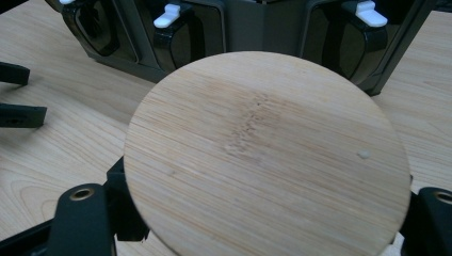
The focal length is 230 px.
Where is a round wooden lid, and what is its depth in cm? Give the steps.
Pixel: (268, 172)
Endpoints: (125, 154), (404, 154)
Size in pixels = 404 − 125 = 279 px
Physical size ≈ 8.6 cm
Depth = focal length × physical size / size in pixels = 230 × 8.6 / 279 = 7.1 cm
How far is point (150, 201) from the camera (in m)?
0.063
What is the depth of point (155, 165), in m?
0.070
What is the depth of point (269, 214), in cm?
6.0
